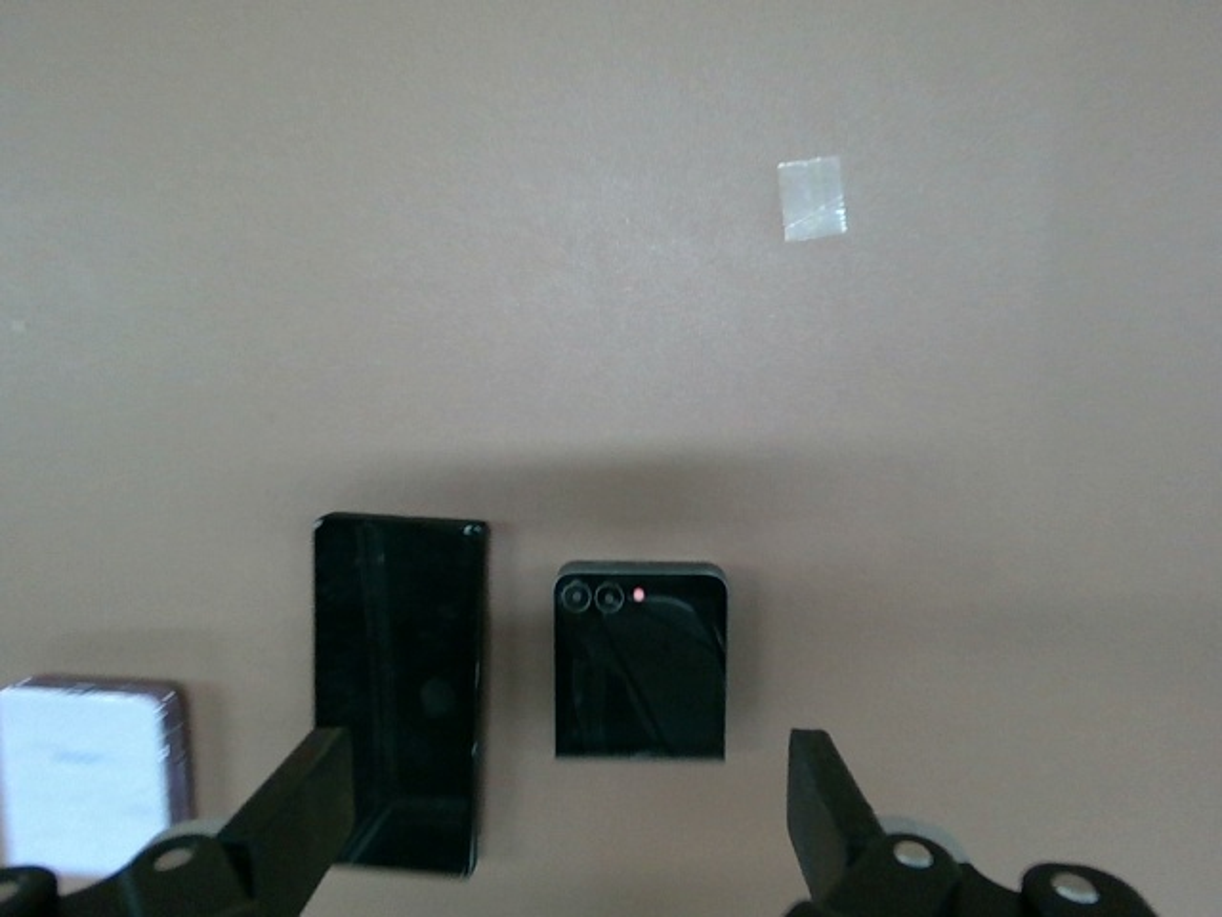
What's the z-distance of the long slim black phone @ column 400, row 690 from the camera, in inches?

12.3 inches

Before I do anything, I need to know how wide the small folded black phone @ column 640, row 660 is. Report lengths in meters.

0.069 meters

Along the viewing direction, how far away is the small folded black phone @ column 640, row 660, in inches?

11.8 inches

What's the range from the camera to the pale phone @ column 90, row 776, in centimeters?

31.5 centimeters

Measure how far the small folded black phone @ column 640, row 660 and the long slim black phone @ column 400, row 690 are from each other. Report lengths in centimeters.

10.4 centimeters

